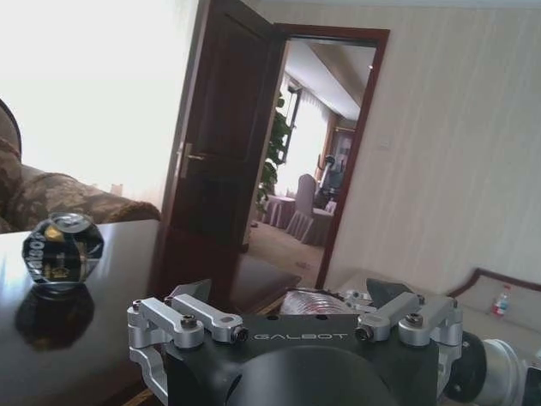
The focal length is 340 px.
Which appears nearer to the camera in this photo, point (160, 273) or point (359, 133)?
point (160, 273)

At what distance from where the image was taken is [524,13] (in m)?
1.921

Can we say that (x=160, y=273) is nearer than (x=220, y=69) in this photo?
Yes

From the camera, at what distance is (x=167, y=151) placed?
7.502ft

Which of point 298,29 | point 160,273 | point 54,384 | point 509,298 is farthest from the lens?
point 298,29

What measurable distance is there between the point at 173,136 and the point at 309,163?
249.0 cm

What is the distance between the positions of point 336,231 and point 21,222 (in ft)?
6.059

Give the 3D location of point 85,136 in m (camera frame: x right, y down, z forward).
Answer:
(-1.458, -0.520, 2.646)

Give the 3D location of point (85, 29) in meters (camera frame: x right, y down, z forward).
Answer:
(-1.347, -1.260, 2.447)

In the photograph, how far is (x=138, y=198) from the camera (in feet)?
7.897

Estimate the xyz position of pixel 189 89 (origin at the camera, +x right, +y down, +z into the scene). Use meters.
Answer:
(-0.521, -0.722, 2.153)

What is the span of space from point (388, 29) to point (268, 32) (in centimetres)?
85.4

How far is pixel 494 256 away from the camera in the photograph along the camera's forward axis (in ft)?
6.572

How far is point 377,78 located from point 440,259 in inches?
49.92

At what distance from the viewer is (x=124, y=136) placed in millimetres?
2903

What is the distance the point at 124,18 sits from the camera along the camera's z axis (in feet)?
8.810

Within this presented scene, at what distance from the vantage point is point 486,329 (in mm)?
1811

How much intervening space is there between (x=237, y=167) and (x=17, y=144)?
4.641ft

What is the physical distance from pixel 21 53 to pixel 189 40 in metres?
1.074

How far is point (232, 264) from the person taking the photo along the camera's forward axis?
0.724 meters

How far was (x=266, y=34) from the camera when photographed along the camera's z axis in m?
2.503

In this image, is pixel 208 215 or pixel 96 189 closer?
pixel 96 189

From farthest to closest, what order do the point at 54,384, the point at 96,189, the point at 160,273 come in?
the point at 96,189, the point at 160,273, the point at 54,384
